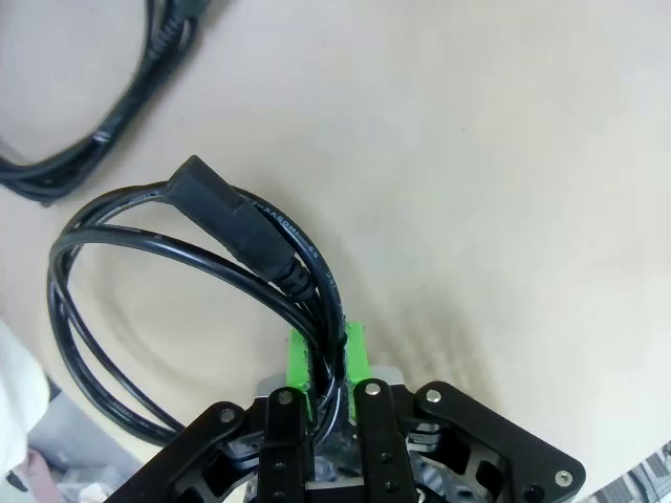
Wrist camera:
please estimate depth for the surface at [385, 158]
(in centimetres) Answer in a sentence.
The surface at [385, 158] appears at a camera distance of 17.9 centimetres.
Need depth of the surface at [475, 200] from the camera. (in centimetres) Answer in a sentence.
The camera sees the surface at [475, 200] at a depth of 19.1 centimetres.
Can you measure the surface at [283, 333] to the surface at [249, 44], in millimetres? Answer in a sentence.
The distance of the surface at [283, 333] from the surface at [249, 44] is about 159 millimetres.
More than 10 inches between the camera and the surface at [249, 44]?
Nope.
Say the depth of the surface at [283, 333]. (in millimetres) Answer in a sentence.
The estimated depth of the surface at [283, 333] from the camera is 222 millimetres.
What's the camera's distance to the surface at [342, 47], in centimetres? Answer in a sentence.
Along the camera's viewing axis, the surface at [342, 47] is 15.5 centimetres out.
